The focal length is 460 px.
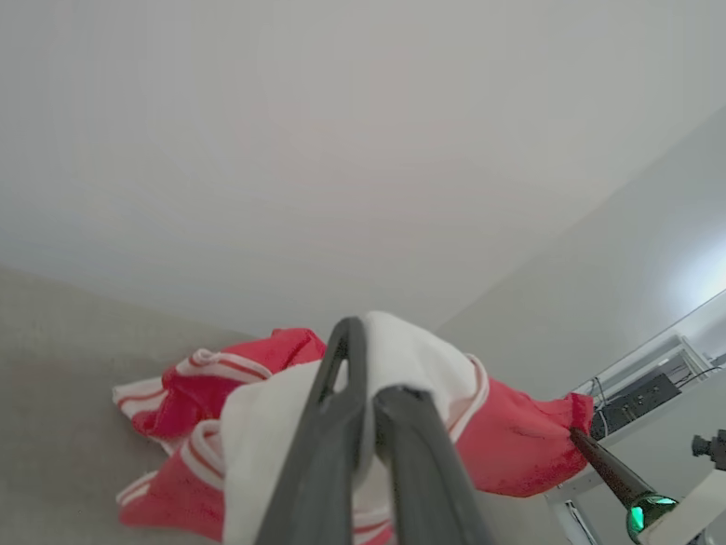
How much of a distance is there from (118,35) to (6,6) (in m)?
0.066

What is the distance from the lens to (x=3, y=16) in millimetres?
286

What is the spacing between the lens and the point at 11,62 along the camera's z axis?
304mm

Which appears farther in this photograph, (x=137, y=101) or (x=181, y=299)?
(x=181, y=299)

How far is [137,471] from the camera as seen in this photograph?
0.866 feet

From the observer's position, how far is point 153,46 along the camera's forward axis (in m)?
0.321

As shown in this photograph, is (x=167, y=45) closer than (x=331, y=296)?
Yes

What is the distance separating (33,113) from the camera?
1.081 feet

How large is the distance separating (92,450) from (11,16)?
0.916 ft

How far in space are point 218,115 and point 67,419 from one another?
0.244 m

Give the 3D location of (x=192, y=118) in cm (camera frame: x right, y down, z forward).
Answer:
(-13.8, -12.5, 36.7)

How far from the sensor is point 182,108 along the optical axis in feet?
1.181

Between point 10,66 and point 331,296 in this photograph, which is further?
point 331,296

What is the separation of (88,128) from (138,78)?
5.7 cm

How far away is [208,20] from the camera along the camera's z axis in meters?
0.320

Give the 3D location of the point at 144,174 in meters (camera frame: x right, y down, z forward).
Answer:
(-0.185, -0.084, 0.387)

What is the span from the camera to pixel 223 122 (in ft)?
1.234
